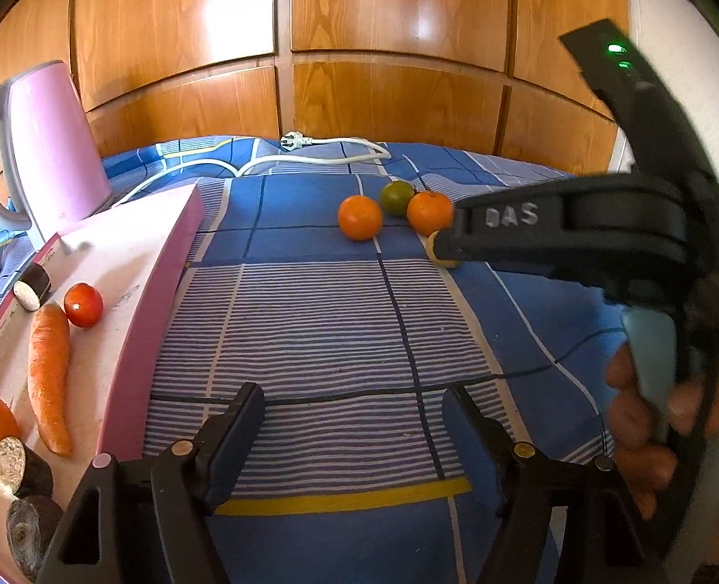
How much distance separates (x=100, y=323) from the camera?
0.138 meters

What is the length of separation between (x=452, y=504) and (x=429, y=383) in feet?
0.184

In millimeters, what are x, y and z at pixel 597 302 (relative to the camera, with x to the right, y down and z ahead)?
(179, 5, 173)

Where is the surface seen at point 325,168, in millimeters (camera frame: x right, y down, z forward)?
(-38, -141, 319)

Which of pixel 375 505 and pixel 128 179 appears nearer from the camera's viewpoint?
pixel 375 505

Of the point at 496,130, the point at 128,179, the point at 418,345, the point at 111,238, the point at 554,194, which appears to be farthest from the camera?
the point at 496,130

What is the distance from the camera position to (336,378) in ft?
0.423

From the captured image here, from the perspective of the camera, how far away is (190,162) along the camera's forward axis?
14.23 inches

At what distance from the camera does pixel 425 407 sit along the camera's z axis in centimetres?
11.8

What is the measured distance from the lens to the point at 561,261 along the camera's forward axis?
6.9 cm

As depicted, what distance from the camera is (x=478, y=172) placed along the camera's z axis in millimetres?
379

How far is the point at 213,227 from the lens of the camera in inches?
9.20

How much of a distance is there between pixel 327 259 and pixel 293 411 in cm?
11.5

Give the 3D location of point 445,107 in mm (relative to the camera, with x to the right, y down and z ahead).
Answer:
(149, -321, 431)

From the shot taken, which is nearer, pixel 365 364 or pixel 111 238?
pixel 365 364

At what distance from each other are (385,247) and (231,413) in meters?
0.165

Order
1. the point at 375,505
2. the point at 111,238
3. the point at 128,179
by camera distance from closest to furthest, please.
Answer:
1. the point at 375,505
2. the point at 111,238
3. the point at 128,179

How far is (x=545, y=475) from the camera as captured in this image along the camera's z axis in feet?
0.183

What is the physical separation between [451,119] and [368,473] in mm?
535

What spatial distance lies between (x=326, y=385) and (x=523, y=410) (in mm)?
92

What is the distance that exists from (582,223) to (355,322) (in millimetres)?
120

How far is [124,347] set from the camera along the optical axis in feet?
0.301

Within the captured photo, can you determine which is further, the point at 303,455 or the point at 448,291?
the point at 448,291
